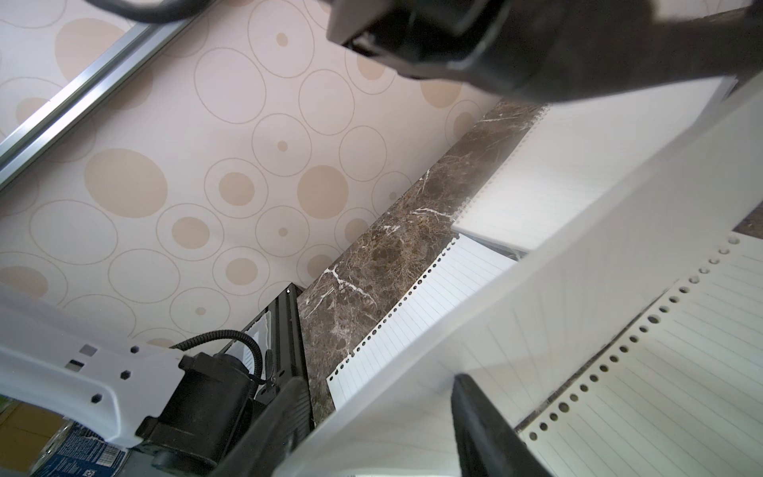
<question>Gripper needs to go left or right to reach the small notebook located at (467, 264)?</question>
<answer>Right</answer>
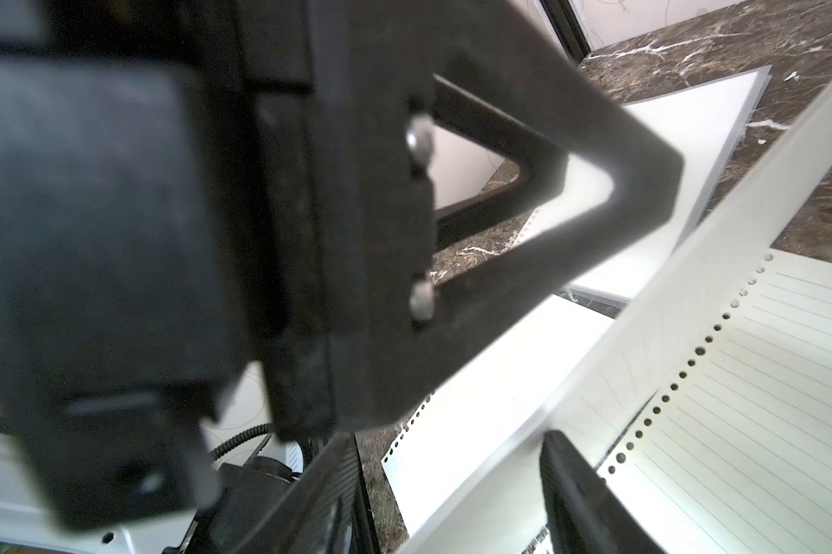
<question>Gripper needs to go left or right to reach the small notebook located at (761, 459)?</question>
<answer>Right</answer>
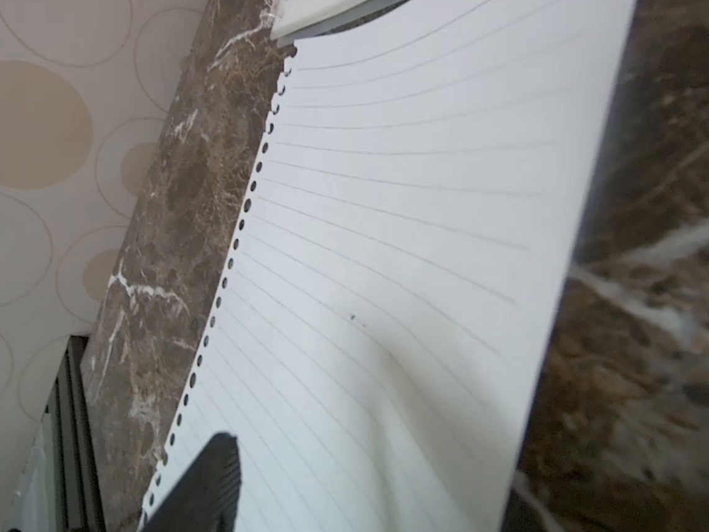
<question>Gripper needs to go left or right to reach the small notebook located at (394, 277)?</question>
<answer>Right</answer>
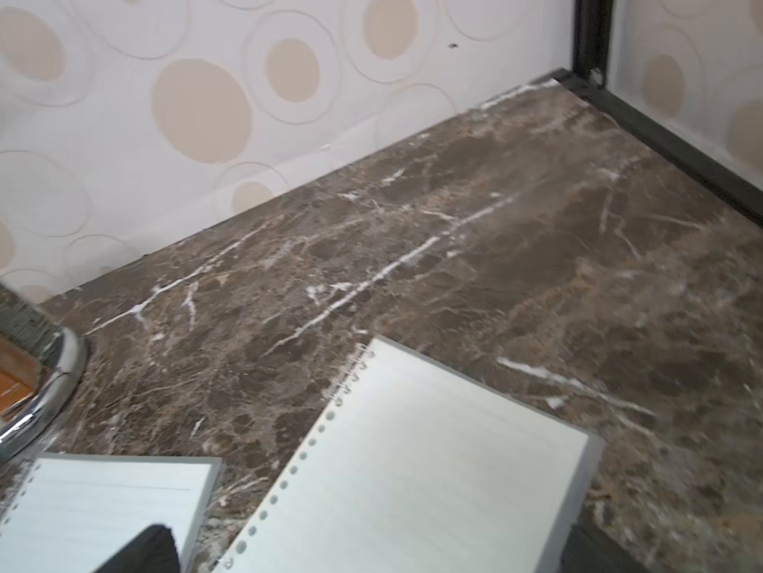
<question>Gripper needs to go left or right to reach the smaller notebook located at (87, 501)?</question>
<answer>Left</answer>
